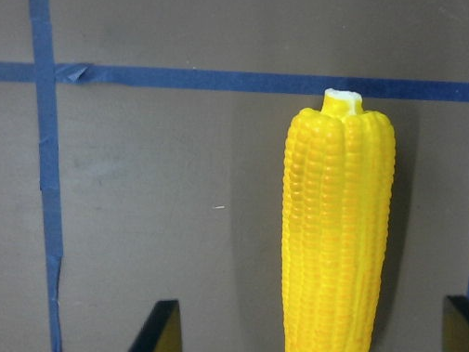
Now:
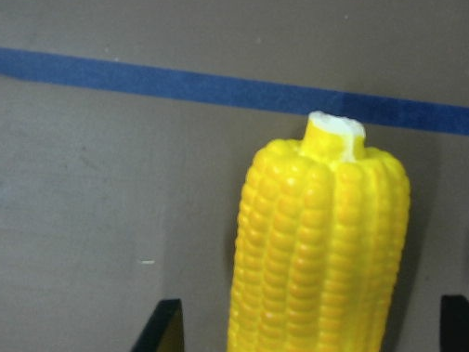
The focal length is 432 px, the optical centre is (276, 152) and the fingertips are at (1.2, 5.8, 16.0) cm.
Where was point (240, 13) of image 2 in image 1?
[273, 31]
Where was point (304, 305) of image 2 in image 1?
[332, 206]
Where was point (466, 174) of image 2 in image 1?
[437, 127]
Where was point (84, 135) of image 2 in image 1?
[174, 120]
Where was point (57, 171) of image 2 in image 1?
[156, 147]
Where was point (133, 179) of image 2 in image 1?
[208, 149]
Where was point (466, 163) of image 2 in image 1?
[437, 120]
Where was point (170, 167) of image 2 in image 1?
[232, 138]
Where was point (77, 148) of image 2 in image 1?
[169, 130]
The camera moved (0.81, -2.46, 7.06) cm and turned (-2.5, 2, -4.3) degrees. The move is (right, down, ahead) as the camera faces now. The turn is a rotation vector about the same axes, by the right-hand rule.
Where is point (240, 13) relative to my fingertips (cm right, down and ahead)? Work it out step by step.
In image 1: (273, 31)
Lens distortion: small
With the camera's turn undone = (273, 31) rotated by (2.5, -2, 4.3) degrees = (268, 10)
Disparity in x = 268 - 240 = 28 px
Pixels from centre = 268 - 276 = -8 px
Depth = (focal length · move right - pixels from centre · move ahead) / disparity = (432 · 0.81 - (-8) · 7.06) / 28 = (349.92 - (-56.48)) / 28 = 406.4 / 28 = 14.5 cm
Right of the camera = (x - centre x) · depth / focal length = (240 - 276) · 14.5 / 432 = -1.2 cm
Down from the camera = (y - centre y) · depth / focal length = (13 - 152) · 14.5 / 432 = -4.7 cm
Offset = (right, down, depth) - fingertips = (-1.2, -4.7, 14.5) - (1.2, 5.8, 16.0) = (-2.4, -10.5, -1.5) cm
If I closed now, would that point be between the fingertips? no
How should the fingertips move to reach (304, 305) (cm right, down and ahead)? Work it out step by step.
In image 1: (332, 206)
Lens distortion: small
With the camera's turn undone = (332, 206) rotated by (2.5, -2, 4.3) degrees = (313, 190)
Disparity in y = 190 - 305 = -115 px
Pixels from centre = 190 - 152 = 38 px
Depth = (focal length · move down - pixels from centre · move ahead) / disparity = (432 · (-2.46) - 38 · 7.06) / (-115) = (-1062.72 - 268.28) / (-115) = -1331 / (-115) = 11.6 cm
Right of the camera = (x - centre x) · depth / focal length = (304 - 276) · 11.6 / 432 = 0.8 cm
Down from the camera = (y - centre y) · depth / focal length = (305 - 152) · 11.6 / 432 = 4.1 cm
Offset = (right, down, depth) - fingertips = (0.8, 4.1, 11.6) - (1.2, 5.8, 16.0) = (-0.4, -1.7, -4.4) cm
If I closed now, would that point be between the fingertips? no
